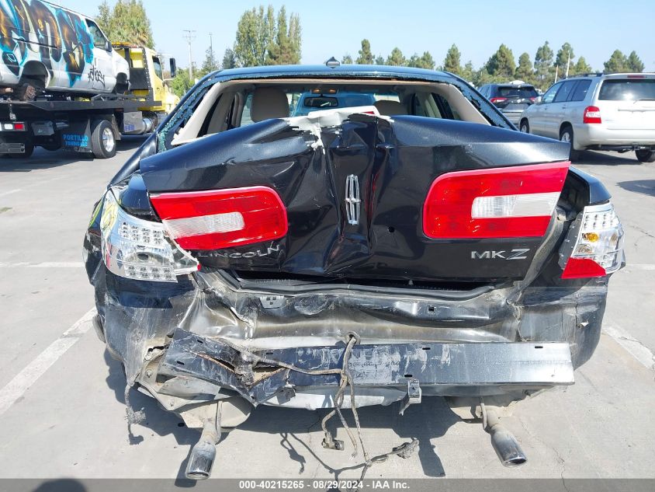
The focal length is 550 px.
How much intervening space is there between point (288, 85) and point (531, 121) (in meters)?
11.5

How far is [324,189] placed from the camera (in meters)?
2.07

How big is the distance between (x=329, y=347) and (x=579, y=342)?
3.42ft

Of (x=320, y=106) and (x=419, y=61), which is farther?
(x=419, y=61)

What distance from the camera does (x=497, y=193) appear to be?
197 centimetres

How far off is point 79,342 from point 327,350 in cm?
225

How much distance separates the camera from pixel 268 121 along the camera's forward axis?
6.68 ft

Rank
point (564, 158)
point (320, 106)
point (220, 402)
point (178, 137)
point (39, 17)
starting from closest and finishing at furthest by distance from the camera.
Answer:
point (564, 158) < point (220, 402) < point (178, 137) < point (320, 106) < point (39, 17)

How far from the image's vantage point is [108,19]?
4295 cm

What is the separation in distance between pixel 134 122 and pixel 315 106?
11005 millimetres

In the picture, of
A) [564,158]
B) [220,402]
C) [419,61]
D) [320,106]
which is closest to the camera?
[564,158]

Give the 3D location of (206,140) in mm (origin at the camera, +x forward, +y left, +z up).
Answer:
(2069, 456, 396)

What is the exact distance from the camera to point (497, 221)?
79.5 inches

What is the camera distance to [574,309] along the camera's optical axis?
2238 millimetres

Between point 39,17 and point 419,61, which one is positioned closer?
point 39,17

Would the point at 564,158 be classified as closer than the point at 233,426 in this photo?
Yes

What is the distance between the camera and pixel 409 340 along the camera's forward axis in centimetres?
223

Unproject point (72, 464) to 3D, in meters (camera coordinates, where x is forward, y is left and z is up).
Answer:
(2.50, 1.16, -0.99)

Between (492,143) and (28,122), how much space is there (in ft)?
36.8

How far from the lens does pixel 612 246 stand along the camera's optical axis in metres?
2.18

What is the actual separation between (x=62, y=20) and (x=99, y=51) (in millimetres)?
1589

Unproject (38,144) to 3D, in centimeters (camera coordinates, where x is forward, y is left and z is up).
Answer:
(1242, 651, 229)

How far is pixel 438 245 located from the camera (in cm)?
210
